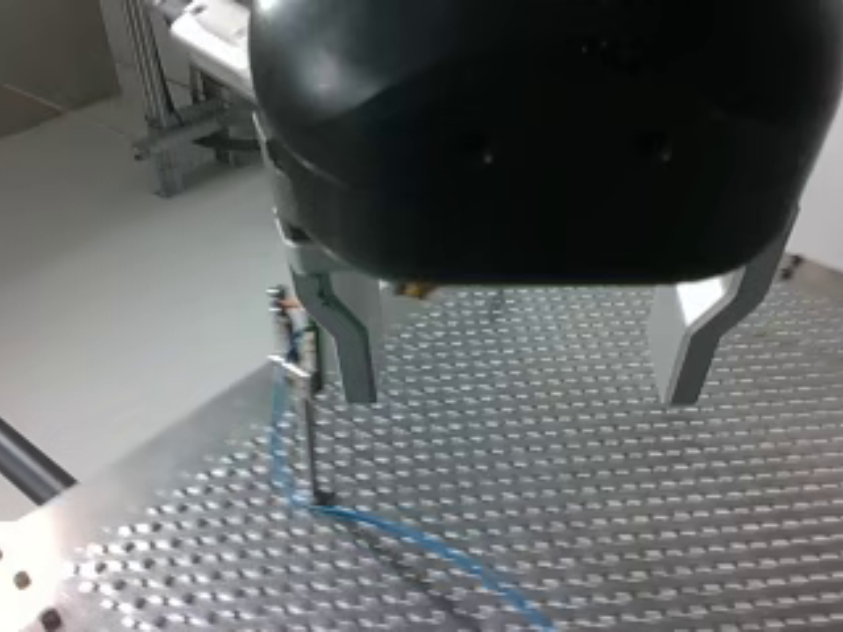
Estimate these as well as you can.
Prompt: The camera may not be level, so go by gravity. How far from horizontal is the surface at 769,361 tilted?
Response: Roughly 0 deg

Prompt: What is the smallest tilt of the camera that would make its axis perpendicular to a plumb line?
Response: Roughly 37 deg

